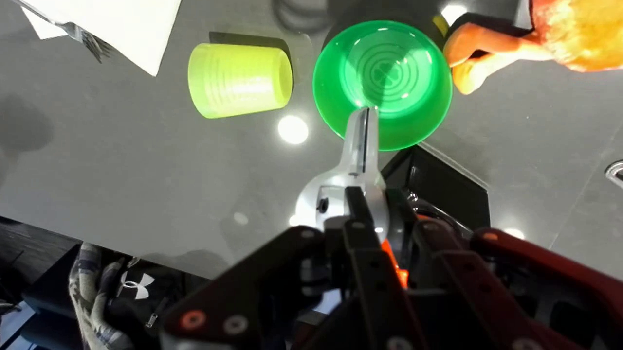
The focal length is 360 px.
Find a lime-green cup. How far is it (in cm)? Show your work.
Position in the image: (241, 80)
Endpoints: (188, 80), (292, 80)
Apparent size = 292 - 188 = 104 px
True size ~ 9.9 cm
Depth = focal length * true size / apparent size = 360 * 9.9 / 104 = 34.3 cm
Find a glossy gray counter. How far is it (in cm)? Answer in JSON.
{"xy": [161, 184], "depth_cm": 57.9}
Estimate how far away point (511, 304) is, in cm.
8.3
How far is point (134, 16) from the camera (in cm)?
40.4
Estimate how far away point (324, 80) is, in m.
0.336
